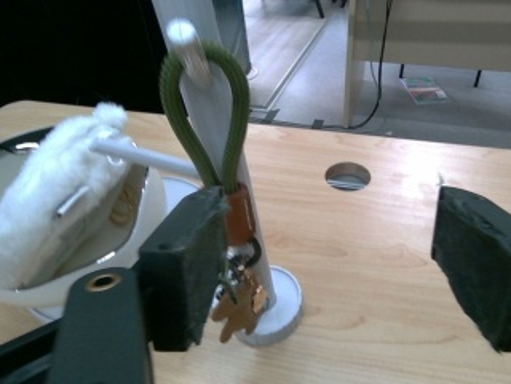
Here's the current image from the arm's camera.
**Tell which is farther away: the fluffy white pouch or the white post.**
the fluffy white pouch

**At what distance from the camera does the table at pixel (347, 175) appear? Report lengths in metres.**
0.399 meters

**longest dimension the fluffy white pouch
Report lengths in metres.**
0.130 meters

